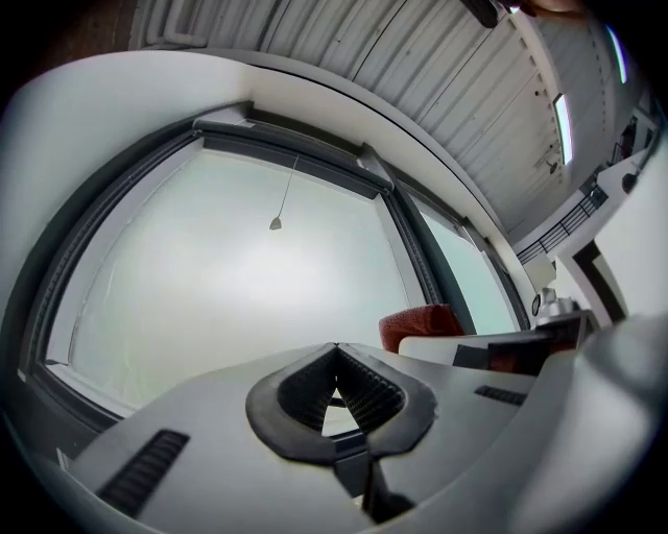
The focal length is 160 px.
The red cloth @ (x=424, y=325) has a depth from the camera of 11 centimeters.
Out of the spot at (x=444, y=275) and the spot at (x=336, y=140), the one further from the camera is the spot at (x=336, y=140).
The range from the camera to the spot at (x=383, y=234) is 59 centimeters.
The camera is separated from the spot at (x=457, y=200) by 156 centimeters.
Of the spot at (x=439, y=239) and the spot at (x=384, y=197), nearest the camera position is the spot at (x=384, y=197).
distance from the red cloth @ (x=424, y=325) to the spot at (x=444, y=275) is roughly 38 centimeters
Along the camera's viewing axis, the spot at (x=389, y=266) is 50 centimeters out.
